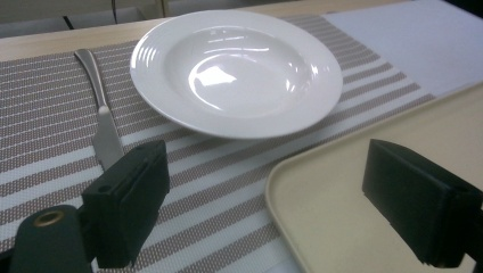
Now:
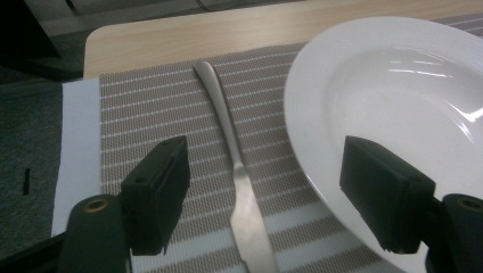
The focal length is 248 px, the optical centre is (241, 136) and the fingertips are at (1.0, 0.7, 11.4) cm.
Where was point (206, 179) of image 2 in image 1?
[77, 119]
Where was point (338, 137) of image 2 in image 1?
[182, 87]
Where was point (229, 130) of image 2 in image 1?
[100, 89]
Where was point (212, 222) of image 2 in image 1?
[78, 144]
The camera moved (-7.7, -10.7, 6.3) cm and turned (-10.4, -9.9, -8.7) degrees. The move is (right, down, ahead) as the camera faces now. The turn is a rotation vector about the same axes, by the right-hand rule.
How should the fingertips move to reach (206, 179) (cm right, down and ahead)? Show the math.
Match in image 1: (77, 119)
Lens distortion: small
Corrected for the turn = (77, 119) rotated by (10.4, 9.9, 8.7) degrees = (135, 56)
Shift in y = 56 - 179 = -123 px
Pixels from centre = 56 - 136 = -80 px
Depth = (focal length × move down - pixels from centre × move ahead) / shift = (248 × (-10.7) - (-80) × 6.3) / (-123) = (-2653.6 - (-504)) / (-123) = -2149.6 / (-123) = 17.5 cm
Right of the camera = (x - centre x) × depth / focal length = (206 - 241) × 17.5 / 248 = -2.5 cm
Down from the camera = (y - centre y) × depth / focal length = (179 - 136) × 17.5 / 248 = 3.0 cm
Offset = (right, down, depth) - fingertips = (-2.5, 3.0, 17.5) - (1.0, 0.7, 11.4) = (-3.5, 2.3, 6.1) cm
Would closing now pinch that exact spot? no
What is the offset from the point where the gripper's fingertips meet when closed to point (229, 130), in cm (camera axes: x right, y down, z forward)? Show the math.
Match in image 1: (100, 89)
Lens distortion: small
Corrected for the turn = (100, 89) rotated by (10.4, 9.9, 8.7) degrees = (157, 28)
Shift in y = 28 - 130 = -102 px
Pixels from centre = 28 - 136 = -108 px
Depth = (focal length × move down - pixels from centre × move ahead) / shift = (248 × (-10.7) - (-108) × 6.3) / (-102) = (-2653.6 - (-680.4)) / (-102) = -1973.2 / (-102) = 19.3 cm
Right of the camera = (x - centre x) × depth / focal length = (229 - 241) × 19.3 / 248 = -0.9 cm
Down from the camera = (y - centre y) × depth / focal length = (130 - 136) × 19.3 / 248 = -0.5 cm
Offset = (right, down, depth) - fingertips = (-0.9, -0.5, 19.3) - (1.0, 0.7, 11.4) = (-1.9, -1.2, 7.9) cm
Would closing now pinch that exact spot? no
